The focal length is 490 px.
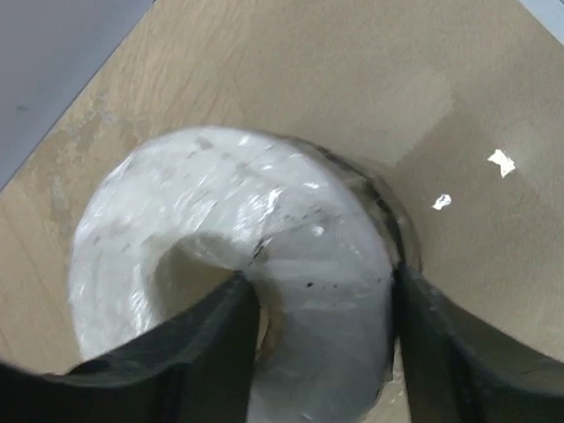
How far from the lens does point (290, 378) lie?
0.126 m

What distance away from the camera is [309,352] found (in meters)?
0.124

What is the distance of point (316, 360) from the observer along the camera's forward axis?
123mm

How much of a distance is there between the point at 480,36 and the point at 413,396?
159 millimetres

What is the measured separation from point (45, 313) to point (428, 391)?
256 mm

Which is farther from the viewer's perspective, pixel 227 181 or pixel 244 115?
pixel 244 115

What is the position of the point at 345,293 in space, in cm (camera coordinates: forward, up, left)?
(12.0, -2.0, -1.6)

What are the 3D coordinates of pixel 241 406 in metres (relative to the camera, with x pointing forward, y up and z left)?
(0.116, -0.046, 0.010)

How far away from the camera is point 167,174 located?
13.5 centimetres

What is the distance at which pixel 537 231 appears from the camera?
0.652 feet

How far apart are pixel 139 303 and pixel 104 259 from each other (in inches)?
0.64

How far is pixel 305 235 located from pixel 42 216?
220 millimetres

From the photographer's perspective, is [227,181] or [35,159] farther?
[35,159]

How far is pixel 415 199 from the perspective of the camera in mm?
216

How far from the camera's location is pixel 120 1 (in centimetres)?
25.8

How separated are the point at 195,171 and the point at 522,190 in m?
0.143

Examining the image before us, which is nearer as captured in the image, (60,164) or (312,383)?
(312,383)

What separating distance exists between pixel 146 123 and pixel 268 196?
0.522 ft

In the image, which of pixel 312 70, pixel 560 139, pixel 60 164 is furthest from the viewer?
pixel 60 164

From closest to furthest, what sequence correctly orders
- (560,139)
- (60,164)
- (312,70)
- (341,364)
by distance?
(341,364), (560,139), (312,70), (60,164)

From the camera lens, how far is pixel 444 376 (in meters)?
0.084

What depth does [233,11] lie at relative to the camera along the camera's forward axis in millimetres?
242

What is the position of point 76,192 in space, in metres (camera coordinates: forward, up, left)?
(0.281, 0.010, 0.113)
